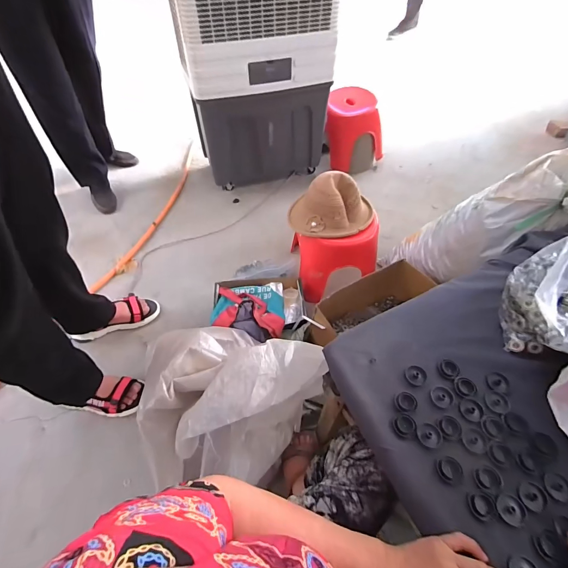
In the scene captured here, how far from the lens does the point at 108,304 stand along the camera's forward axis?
1.064m

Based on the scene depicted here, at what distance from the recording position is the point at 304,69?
1.288m

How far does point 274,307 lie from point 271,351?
1.208 feet

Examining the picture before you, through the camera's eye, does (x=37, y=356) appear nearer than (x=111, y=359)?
Yes

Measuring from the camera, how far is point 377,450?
0.466m

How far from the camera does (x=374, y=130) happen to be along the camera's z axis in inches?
65.17

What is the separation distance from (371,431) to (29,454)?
0.965m

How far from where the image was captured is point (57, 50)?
48.68 inches

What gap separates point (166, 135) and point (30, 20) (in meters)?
0.802

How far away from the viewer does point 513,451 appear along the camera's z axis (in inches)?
17.89

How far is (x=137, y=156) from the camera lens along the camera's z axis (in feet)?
5.847

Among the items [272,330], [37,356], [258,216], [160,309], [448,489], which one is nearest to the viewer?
[448,489]

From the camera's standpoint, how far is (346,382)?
519 millimetres

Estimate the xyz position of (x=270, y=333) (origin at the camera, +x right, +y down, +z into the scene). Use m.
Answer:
(-0.044, 0.154, 0.998)

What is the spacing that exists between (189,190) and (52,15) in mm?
755

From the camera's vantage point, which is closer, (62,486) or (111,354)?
(62,486)

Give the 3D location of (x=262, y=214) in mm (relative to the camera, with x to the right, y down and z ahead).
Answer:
(-101, -311, 1475)

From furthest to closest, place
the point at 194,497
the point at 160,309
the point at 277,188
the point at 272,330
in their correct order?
the point at 277,188, the point at 160,309, the point at 272,330, the point at 194,497

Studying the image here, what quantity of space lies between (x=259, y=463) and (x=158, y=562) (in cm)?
56.9

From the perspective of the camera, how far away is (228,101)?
1303 millimetres

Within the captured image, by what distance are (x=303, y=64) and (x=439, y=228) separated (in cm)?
81.9

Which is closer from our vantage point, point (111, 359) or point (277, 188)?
point (111, 359)

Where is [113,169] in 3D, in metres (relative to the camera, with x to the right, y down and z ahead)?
(-0.914, -0.608, 1.729)
